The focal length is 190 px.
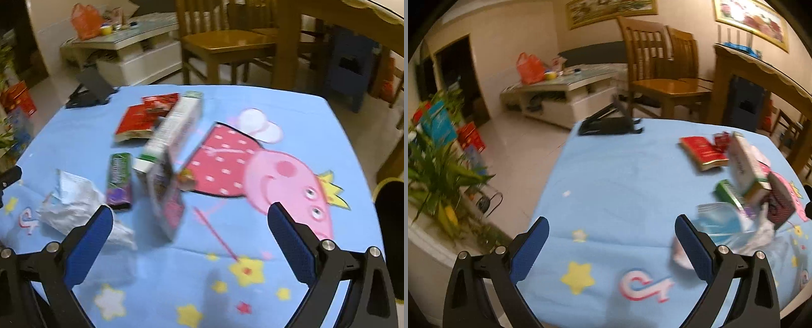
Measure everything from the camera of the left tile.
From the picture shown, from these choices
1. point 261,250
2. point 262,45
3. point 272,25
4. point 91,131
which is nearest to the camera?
point 261,250

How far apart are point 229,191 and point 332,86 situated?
1383 mm

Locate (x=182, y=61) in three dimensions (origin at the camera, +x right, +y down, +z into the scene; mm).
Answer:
(-109, -614, 1045)

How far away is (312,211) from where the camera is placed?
0.638ft

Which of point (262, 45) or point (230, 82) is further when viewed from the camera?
point (230, 82)

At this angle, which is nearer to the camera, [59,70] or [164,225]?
[164,225]

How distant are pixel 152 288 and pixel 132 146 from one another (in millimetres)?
203

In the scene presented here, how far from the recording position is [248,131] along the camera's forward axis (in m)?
0.281

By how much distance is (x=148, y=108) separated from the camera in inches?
10.36

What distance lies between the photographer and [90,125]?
32.9 centimetres

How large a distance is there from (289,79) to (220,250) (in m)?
0.828

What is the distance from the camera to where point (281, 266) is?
0.514 ft

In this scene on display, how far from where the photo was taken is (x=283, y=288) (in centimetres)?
14.0

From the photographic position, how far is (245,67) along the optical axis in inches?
50.43

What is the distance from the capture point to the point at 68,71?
2.063m

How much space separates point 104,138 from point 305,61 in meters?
2.112

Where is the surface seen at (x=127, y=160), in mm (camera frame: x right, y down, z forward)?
(-96, -3, 239)

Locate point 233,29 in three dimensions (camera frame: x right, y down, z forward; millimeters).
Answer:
(217, -843, 996)

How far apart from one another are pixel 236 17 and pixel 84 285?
1.351 metres

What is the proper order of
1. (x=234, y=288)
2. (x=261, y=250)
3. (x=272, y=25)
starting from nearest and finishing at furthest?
(x=234, y=288), (x=261, y=250), (x=272, y=25)

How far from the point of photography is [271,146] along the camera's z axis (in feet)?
0.863

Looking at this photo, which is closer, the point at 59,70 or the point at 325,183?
the point at 325,183

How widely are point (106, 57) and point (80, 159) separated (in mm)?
1448
